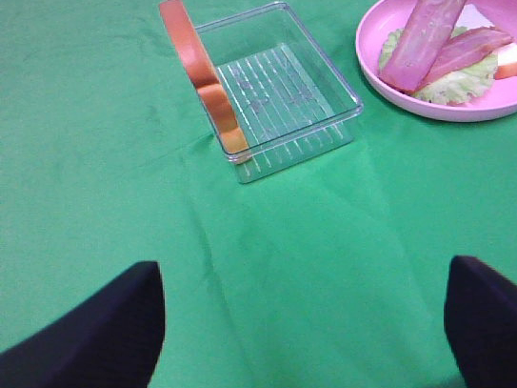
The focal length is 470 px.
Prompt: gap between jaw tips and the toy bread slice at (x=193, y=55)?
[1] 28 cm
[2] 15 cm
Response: 1

